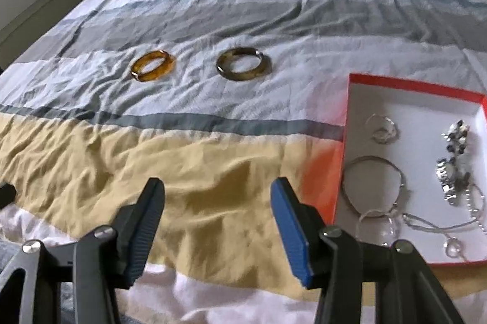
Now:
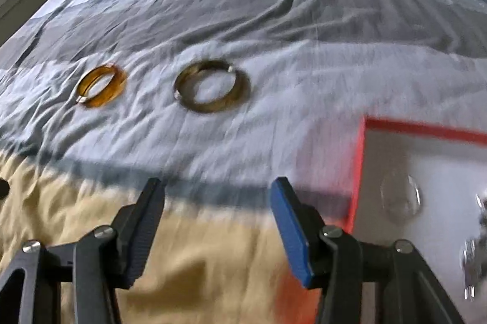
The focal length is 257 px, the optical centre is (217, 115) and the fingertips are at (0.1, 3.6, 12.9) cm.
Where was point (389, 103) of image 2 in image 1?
[370, 73]
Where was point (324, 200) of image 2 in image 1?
[327, 128]
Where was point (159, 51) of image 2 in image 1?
[201, 42]
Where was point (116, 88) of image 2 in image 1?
[167, 67]
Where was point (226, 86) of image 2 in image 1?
[254, 63]
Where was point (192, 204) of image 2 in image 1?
[236, 134]
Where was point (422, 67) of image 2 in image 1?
[397, 51]
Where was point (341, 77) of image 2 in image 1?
[336, 58]
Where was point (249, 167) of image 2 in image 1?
[274, 110]
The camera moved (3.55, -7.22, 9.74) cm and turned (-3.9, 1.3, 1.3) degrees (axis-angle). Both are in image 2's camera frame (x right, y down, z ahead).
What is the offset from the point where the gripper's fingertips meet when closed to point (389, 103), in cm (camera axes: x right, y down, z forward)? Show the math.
In image 1: (370, 73)
Lens distortion: too large to triangulate
Estimated depth: about 20.9 cm
Right of the camera: about 16.7 cm
Down from the camera: about -1.1 cm
Offset = (right, down, depth) - fingertips = (16.7, -1.1, 20.9) - (0.1, 3.6, 12.9) = (16.6, -4.7, 8.0) cm
Would the fingertips close on that exact spot? no
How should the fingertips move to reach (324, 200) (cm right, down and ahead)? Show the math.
In image 1: (327, 128)
Lens distortion: too large to triangulate
Estimated depth: about 17.6 cm
Right of the camera: about 8.2 cm
Down from the camera: about 6.5 cm
Offset = (right, down, depth) - fingertips = (8.2, 6.5, 17.6) - (0.1, 3.6, 12.9) = (8.1, 2.9, 4.7) cm
Would the fingertips close on that exact spot? no
